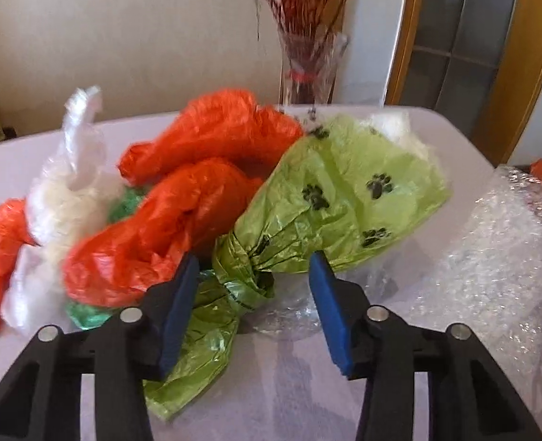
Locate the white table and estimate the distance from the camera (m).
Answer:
(279, 425), 0.118 m

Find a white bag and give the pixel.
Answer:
[66,192]

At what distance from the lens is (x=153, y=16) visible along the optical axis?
57.4cm

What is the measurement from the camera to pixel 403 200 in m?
0.134

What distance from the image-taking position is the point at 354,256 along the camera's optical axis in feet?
0.431

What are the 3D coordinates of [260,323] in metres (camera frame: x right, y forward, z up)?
(-0.005, 0.155, -0.057)

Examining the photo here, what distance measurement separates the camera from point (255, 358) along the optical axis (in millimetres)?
141

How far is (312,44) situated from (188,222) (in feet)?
1.466

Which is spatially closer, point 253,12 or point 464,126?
point 253,12

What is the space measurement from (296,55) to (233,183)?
0.403 m

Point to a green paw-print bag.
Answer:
(333, 201)

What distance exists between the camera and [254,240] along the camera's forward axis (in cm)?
13.8

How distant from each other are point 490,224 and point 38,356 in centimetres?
30.8

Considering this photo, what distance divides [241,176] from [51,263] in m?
0.127

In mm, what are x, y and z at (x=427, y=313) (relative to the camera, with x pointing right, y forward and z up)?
(99, 160, -61)

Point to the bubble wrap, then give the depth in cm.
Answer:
(499, 257), 18.8 cm

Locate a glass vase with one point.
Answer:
(308,69)

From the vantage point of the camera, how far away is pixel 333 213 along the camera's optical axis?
0.452 ft

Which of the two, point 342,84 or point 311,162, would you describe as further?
point 342,84

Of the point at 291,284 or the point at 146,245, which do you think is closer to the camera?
the point at 146,245

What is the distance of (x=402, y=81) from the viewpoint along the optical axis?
820mm

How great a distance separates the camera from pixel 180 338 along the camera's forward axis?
8.5cm
